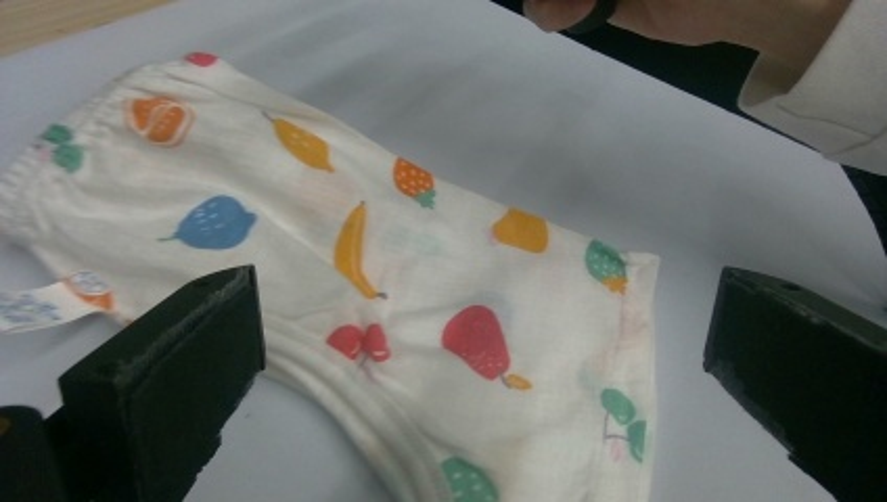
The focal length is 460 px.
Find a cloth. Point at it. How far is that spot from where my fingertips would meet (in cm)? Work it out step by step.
Where the fingertips would meet: pixel (482, 281), depth ≈ 11.4 cm
Cloth: pixel (419, 272), depth ≈ 21.6 cm
Ahead = object depth - fingertip depth = 21.6 - 11.4 = 10.2 cm
Right of the fingertips ≈ -2.1 cm
Down from the fingertips ≈ 0.3 cm
Distance = sqrt(ahead^2 + right^2 + down^2) = sqrt(10.2^2 + (-2.1)^2 + 0.3^2) = 10.4 cm
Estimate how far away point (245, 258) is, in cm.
17.9
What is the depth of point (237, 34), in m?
0.308
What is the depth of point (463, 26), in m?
0.374
